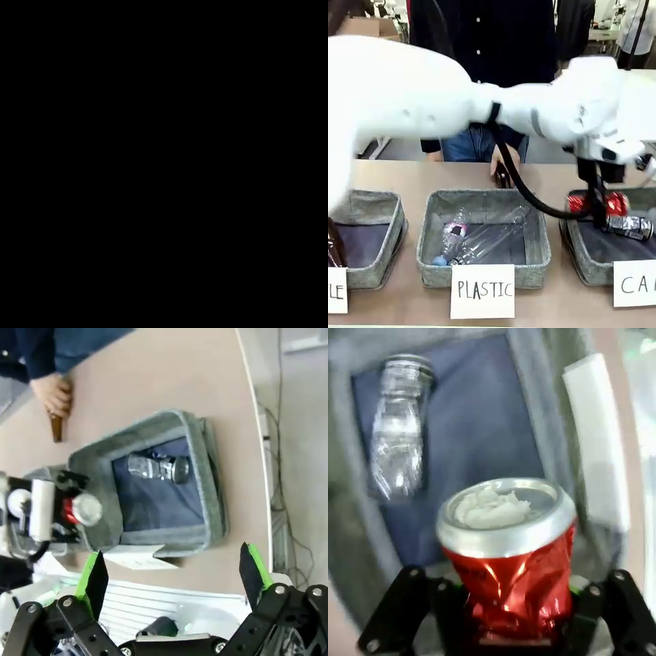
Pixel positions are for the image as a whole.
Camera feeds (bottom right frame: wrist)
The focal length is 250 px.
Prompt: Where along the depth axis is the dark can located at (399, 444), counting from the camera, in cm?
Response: 18.4 cm.

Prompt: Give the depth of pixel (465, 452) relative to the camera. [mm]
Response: 231 mm.

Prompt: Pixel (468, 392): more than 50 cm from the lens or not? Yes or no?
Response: No.

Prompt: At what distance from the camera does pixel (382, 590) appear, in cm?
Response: 20.6 cm.

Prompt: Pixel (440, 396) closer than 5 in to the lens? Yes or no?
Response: No.

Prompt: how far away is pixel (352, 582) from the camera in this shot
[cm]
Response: 16.5 cm.

